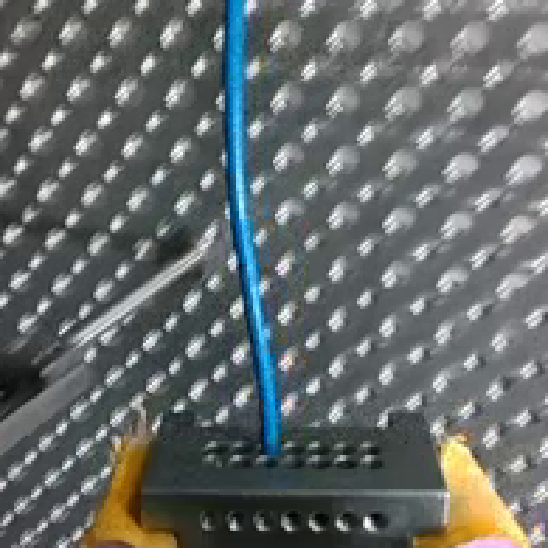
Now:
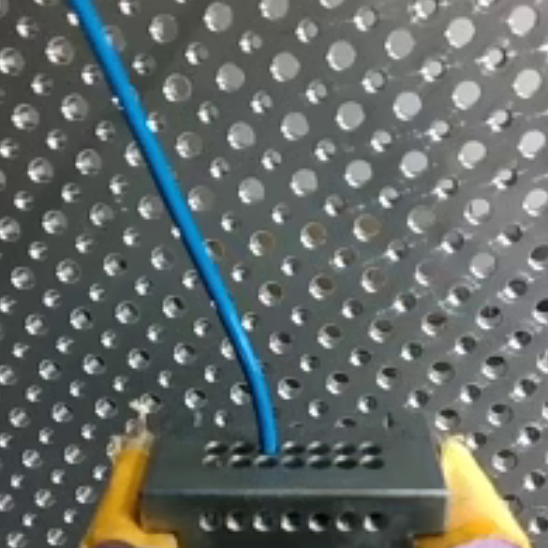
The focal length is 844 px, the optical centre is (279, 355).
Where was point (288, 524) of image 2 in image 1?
moved
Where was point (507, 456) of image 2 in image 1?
out of view
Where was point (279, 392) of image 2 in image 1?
out of view
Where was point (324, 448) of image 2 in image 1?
on the gripper
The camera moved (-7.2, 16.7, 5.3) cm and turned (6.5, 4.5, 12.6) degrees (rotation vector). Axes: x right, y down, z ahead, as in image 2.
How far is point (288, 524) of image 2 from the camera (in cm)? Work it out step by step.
In image 1: it moved, so can't triangulate
Depth ≈ 11.3 cm
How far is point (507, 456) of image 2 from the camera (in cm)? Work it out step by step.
In image 1: out of view, so can't triangulate
Depth ≈ 33.7 cm
